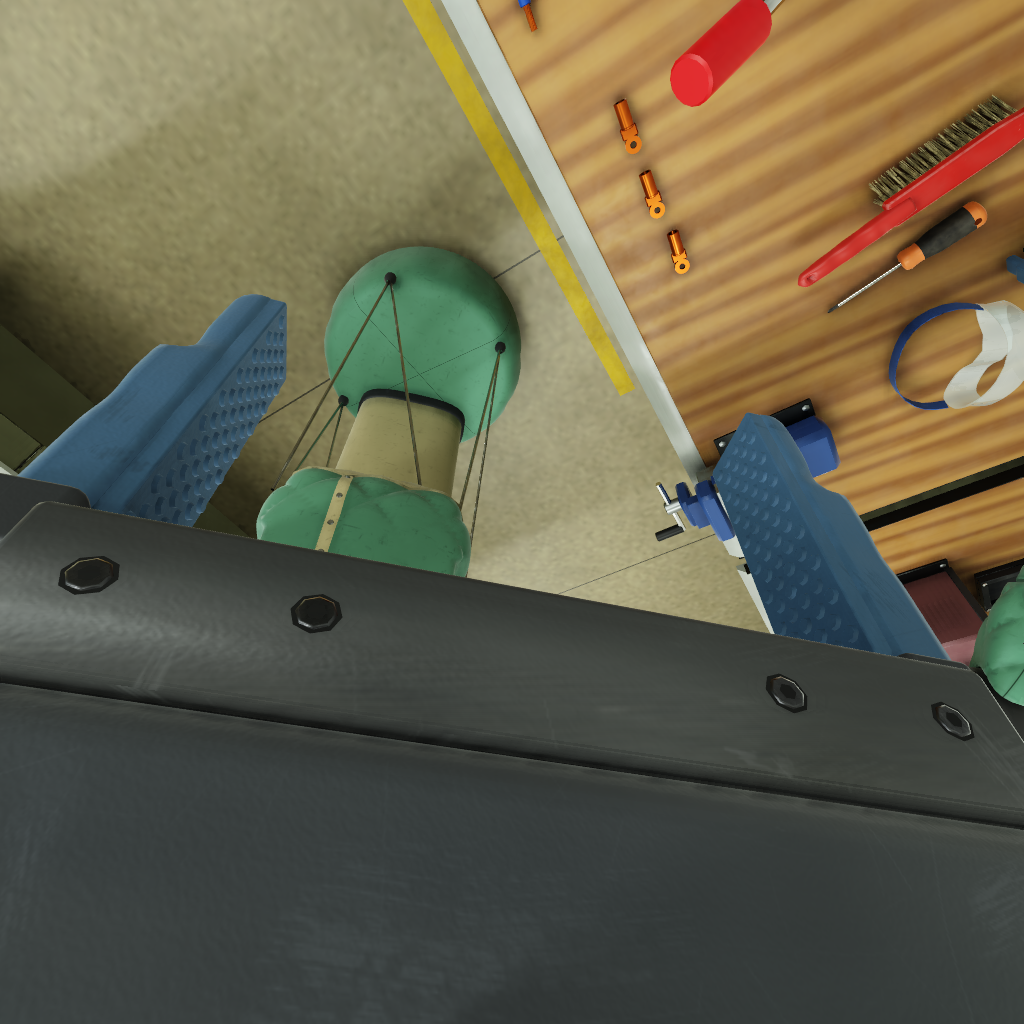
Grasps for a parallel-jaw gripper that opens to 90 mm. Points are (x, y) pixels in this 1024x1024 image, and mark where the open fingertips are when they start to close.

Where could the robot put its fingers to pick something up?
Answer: [[656, 260], [697, 238]]

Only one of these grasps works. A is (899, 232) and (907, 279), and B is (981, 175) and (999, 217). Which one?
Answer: A

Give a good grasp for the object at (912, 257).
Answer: [[912, 224], [930, 263]]

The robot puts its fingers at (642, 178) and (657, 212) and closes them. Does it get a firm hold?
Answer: No

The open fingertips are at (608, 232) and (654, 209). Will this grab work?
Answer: No

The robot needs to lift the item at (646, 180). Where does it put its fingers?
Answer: [[627, 204], [675, 181]]

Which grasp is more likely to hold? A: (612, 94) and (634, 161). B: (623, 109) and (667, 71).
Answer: A

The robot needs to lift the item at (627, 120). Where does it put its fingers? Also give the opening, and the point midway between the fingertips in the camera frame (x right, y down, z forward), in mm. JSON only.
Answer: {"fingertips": [[604, 140], [648, 105]], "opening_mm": 60, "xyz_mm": [139, -473, 744]}

